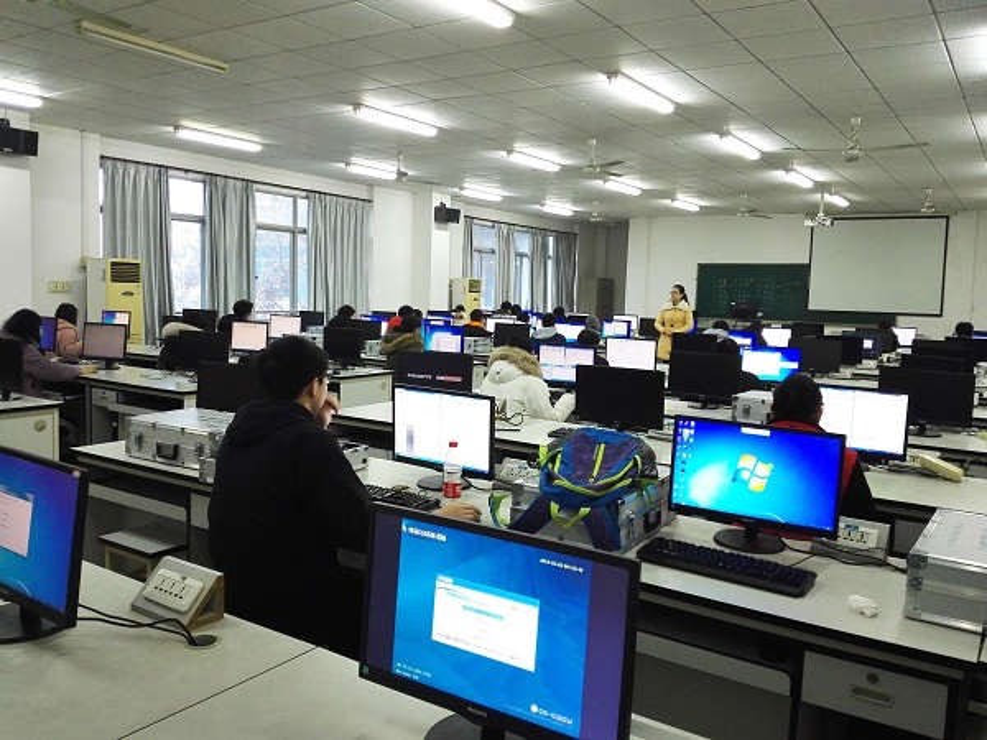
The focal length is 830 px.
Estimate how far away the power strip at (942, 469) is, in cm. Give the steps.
Edges: (915, 456), (963, 478)
Real size ≈ 22.9 cm
Apparent size = sqrt((963 - 915)^2 + (478 - 456)^2) = 53 px
Depth = focal length * real size / apparent size = 830 * 22.9 / 53 = 358.6 cm
